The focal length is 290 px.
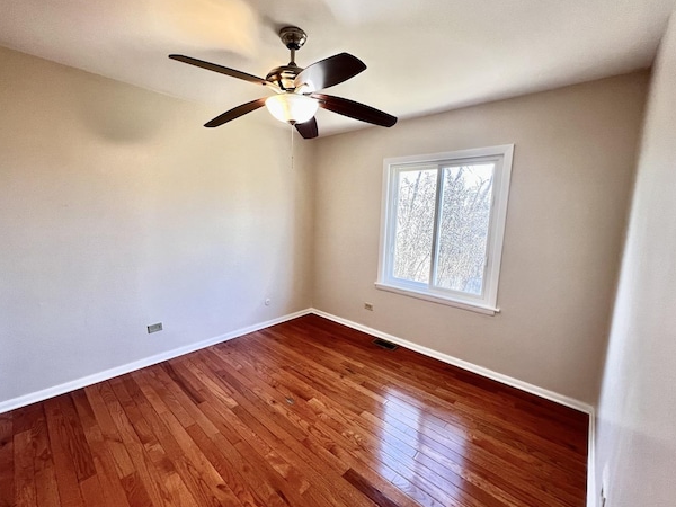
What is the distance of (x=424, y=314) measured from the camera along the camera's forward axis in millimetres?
3044

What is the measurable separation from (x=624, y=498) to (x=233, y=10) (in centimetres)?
251

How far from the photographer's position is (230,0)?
1.37 m

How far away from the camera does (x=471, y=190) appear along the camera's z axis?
8.92 feet

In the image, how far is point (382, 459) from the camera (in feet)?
5.71

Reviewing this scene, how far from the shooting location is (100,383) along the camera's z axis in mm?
2357

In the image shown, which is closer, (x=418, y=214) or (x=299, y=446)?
(x=299, y=446)

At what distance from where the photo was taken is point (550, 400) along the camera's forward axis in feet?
7.64

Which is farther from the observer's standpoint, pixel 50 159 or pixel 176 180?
pixel 176 180

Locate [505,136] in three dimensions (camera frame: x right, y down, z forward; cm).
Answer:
(137, -96, 244)

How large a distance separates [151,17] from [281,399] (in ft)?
8.31

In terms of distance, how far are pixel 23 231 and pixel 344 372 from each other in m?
2.66

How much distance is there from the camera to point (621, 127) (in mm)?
1978

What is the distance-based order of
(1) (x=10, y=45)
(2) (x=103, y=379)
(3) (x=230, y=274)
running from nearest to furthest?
(1) (x=10, y=45), (2) (x=103, y=379), (3) (x=230, y=274)

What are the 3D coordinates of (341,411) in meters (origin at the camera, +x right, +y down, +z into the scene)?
(0.02, 1.16, 2.14)

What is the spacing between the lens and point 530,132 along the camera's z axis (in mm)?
2318

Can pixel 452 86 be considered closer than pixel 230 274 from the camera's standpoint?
Yes

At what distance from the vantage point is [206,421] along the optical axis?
1.98 meters

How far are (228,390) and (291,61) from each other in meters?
2.41

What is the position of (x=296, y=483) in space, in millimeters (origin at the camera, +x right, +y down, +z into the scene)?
(-225, 1244, 1561)

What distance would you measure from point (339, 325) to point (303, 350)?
84 cm

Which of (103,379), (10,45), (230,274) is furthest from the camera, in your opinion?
(230,274)

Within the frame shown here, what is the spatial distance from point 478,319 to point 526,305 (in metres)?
0.41
